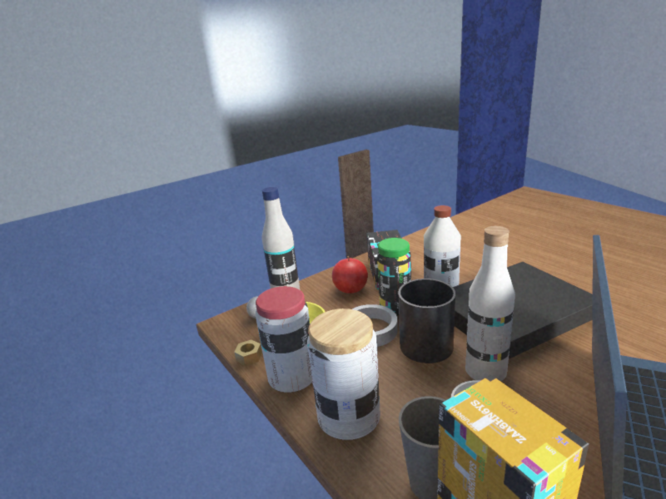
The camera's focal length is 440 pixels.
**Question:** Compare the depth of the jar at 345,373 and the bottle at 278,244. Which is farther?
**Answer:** the bottle

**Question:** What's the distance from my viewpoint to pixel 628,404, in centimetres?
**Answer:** around 57.8 centimetres

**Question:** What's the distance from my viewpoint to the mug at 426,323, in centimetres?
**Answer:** around 66.9 centimetres

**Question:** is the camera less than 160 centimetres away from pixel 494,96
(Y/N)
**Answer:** N

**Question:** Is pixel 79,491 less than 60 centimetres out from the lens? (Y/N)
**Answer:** N

